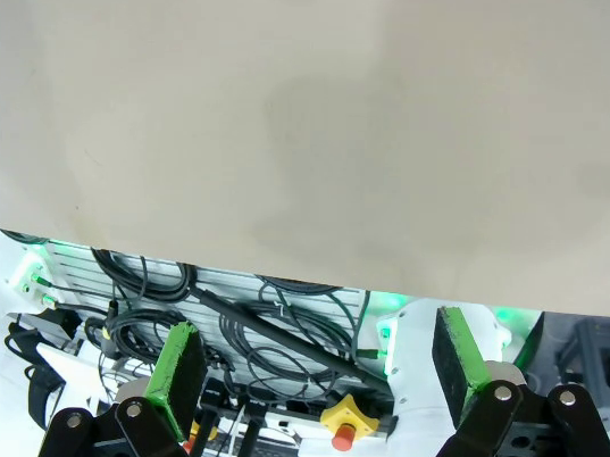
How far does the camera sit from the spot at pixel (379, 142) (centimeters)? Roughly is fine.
22
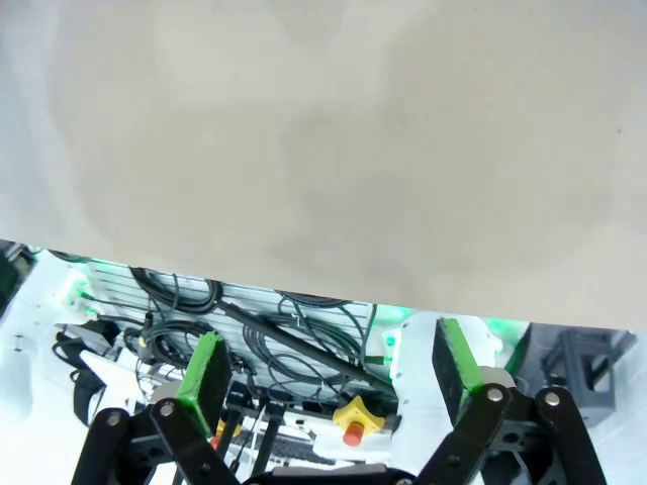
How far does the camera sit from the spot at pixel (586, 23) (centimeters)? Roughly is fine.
13
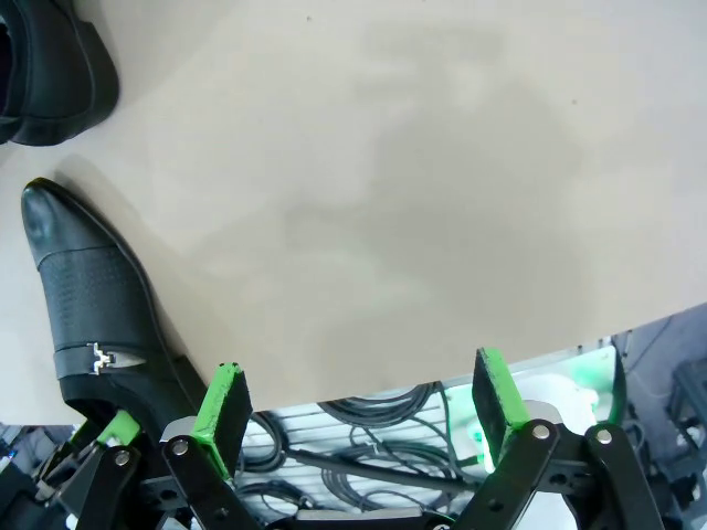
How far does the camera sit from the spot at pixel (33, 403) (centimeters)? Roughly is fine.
45
